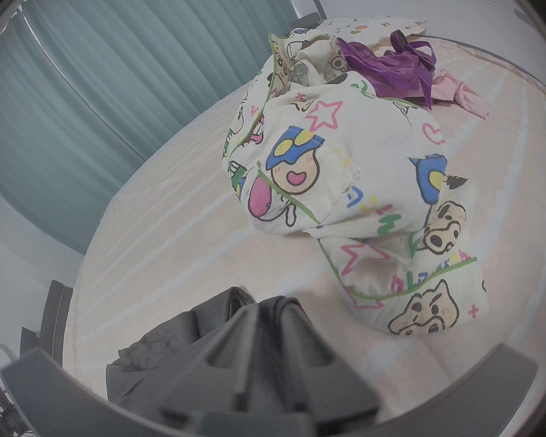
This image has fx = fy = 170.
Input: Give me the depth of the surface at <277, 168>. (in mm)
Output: 96 mm
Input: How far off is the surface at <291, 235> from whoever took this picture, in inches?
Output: 5.9 in
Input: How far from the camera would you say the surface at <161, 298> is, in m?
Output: 0.175 m
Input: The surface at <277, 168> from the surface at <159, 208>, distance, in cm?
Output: 33.5 cm
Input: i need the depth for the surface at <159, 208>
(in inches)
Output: 12.6 in
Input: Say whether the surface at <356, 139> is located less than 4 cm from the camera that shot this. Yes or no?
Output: No
